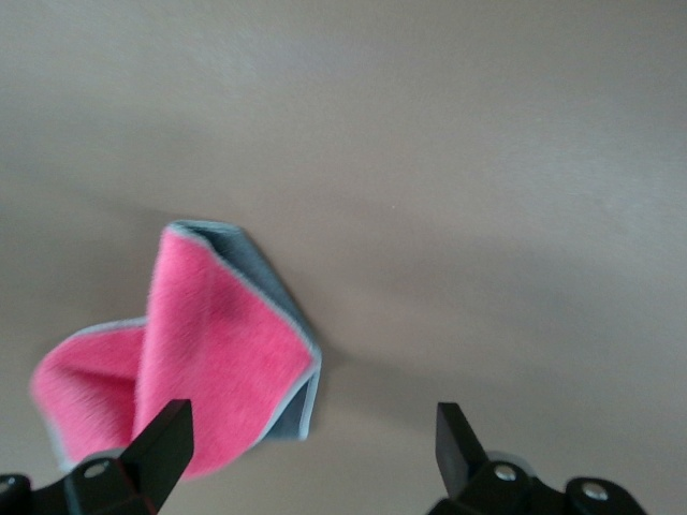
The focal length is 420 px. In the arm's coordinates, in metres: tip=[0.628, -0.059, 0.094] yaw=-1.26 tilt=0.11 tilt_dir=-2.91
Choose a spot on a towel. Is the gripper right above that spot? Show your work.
Towel: at (222, 340)
Spot straight below the gripper: (328, 321)
Offset right in the picture ≈ -0.063 m
Offset up in the picture ≈ -0.006 m
Picture right, in the arm's axes = (cos(yaw), sin(yaw)) = (cos(-1.26), sin(-1.26)) = (0.306, -0.952)
Picture up, in the arm's axes = (-sin(yaw), cos(yaw)) = (0.952, 0.306)
Move = offset right × picture right + offset up × picture up = -0.063 × (0.306, -0.952) + (-0.006) × (0.952, 0.306) = (-0.025, 0.058) m
New position = tip + move = (0.628, -0.059) + (-0.025, 0.058) = (0.603, -0.001) m
Length of the move = √((-0.025)² + 0.058²) = 0.063 m
Lined up (within 0.02 m)? 0.063 ≥ 0.02, so no
